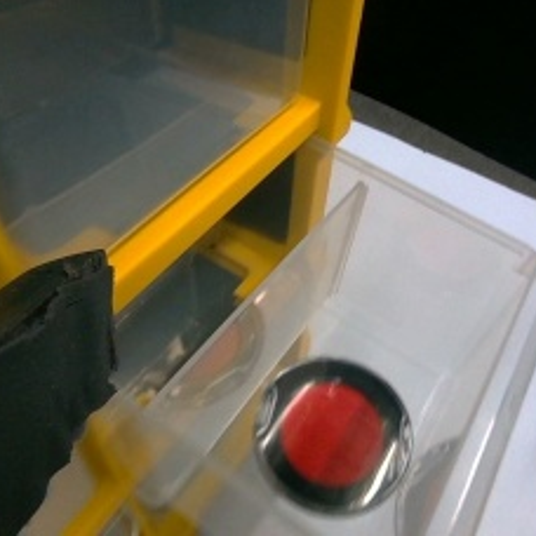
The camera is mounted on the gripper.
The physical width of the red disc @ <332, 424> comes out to 4 cm.
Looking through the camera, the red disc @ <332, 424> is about 20 cm away.
